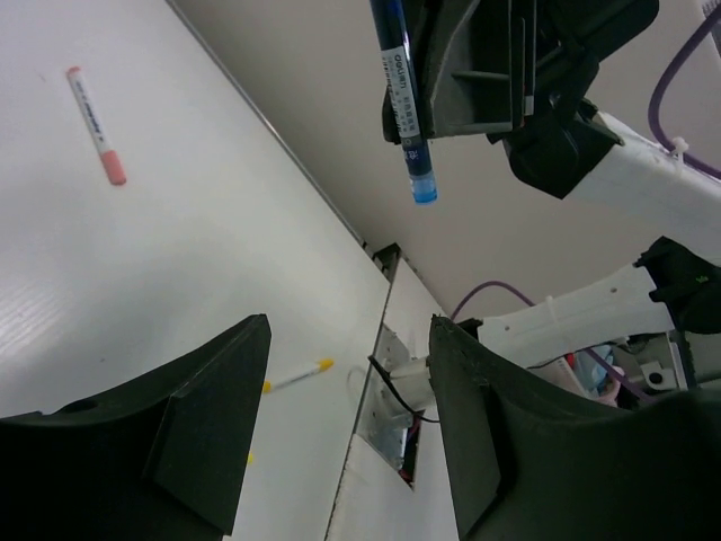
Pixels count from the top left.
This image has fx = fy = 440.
If a wipe transition reveals the image starting from the right edge, is the gripper revealed before or after the yellow-capped pen located at [323, 363]?
before
Going to the pink pen located at [108, 157] and then back again, does the gripper move rightward first, in the camera's view?
no
If a text caption were centered exactly between the pink pen located at [108, 157] and the blue pen located at [389, 17], on which side of the caption would the blue pen located at [389, 17] be: left or right?
right
If both were the same real size, which would look smaller in the photo: the blue pen located at [389, 17] or the yellow-capped pen located at [323, 363]?
the yellow-capped pen
